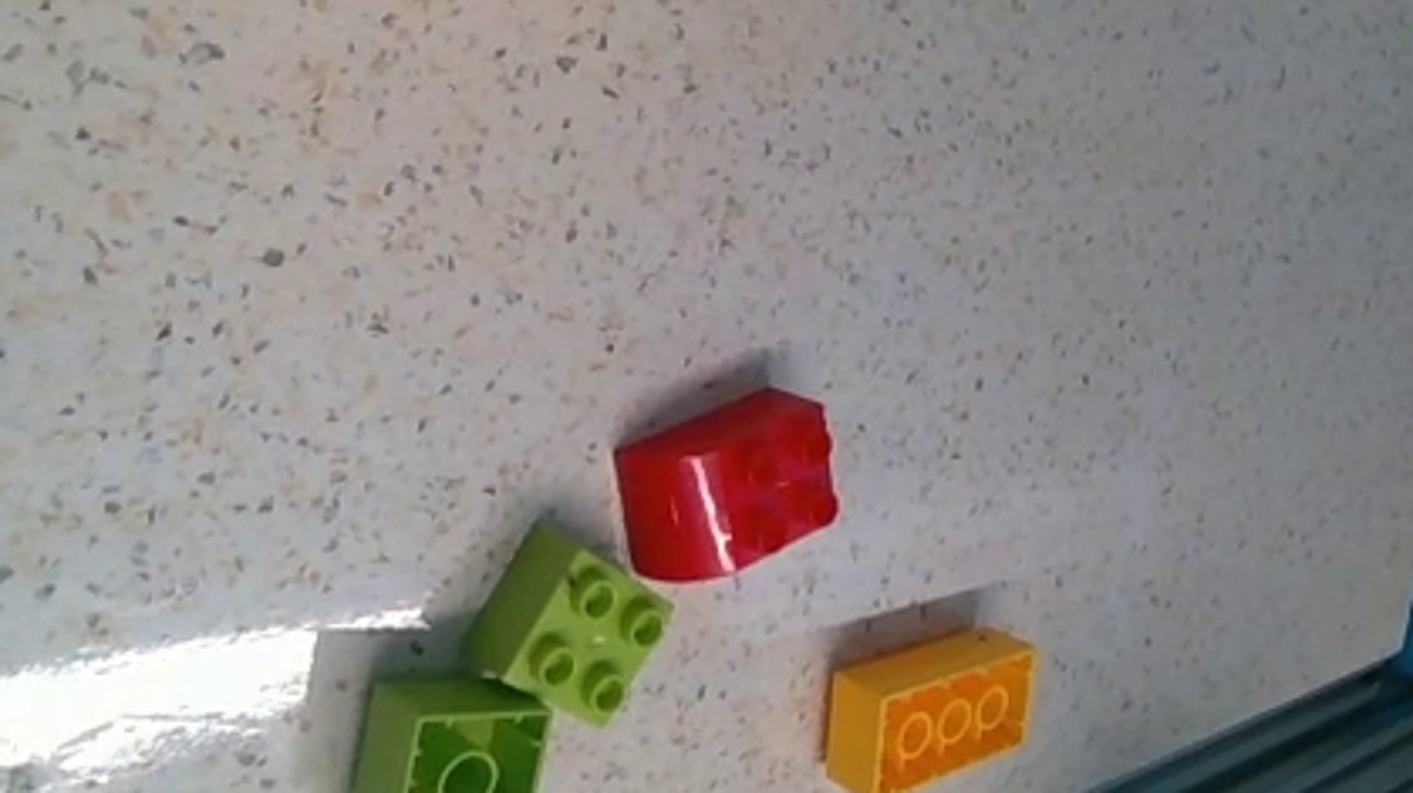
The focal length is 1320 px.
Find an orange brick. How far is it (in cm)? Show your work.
Pixel: (929, 710)
Edge pixels: (908, 647), (950, 775)
Span in the image = √((950 − 908)² + (775 − 647)²) = 135 px
Real span ≈ 3.9 cm
Depth = focal length × real span / span in the image = 1320 × 3.9 / 135 = 38.1 cm
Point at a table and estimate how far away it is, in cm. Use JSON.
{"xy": [200, 126], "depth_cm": 22.3}
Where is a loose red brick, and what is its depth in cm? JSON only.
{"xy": [726, 484], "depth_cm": 29.4}
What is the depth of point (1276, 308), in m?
0.475
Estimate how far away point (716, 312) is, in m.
0.306
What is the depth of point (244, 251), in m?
0.233
